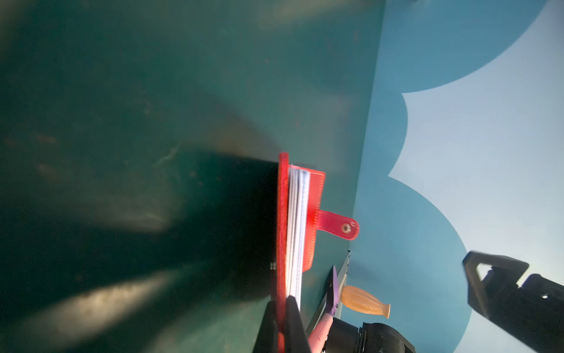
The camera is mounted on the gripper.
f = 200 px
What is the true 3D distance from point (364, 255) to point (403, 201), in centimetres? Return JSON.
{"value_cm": 19.1}
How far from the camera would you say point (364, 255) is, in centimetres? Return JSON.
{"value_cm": 61.8}
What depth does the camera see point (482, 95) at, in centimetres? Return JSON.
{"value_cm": 44.8}
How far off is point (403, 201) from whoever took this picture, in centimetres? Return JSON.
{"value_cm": 55.3}
